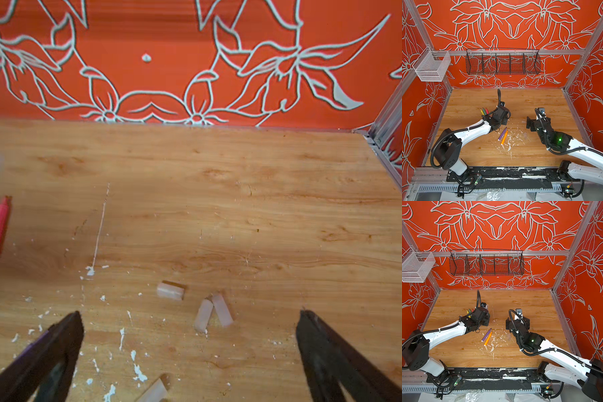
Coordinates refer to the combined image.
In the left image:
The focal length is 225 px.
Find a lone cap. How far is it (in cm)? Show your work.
Location: (170, 290)
Endpoints: (157, 287), (184, 293)
Size in pixels = sqrt((184 - 157)**2 + (293 - 287)**2) = 28 px
Actual size ~ 3.8 cm
Depth = focal length * actual size / size in pixels = 225 * 3.8 / 28 = 30.5 cm
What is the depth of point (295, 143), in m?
0.521
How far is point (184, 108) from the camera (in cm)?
57.1
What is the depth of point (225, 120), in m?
0.587
